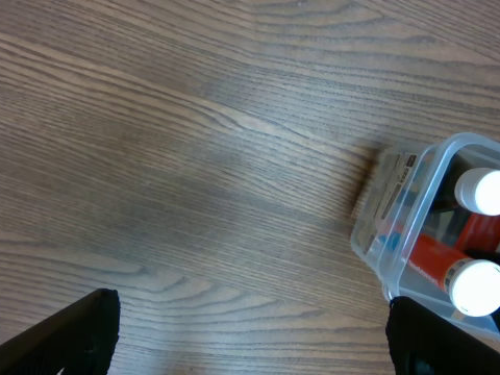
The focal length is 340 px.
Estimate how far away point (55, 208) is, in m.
0.293
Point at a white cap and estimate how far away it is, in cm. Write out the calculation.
Position in the image: (485, 186)
Opposite edges: (481, 214), (490, 169)
Size in pixels = √((490 − 481)² + (214 − 169)²) = 46 px
Actual size ≈ 2.9 cm
Depth = focal length × actual size ÷ size in pixels = 340 × 2.9 ÷ 46 = 21.4 cm
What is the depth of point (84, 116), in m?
0.284
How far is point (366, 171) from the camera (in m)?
0.322
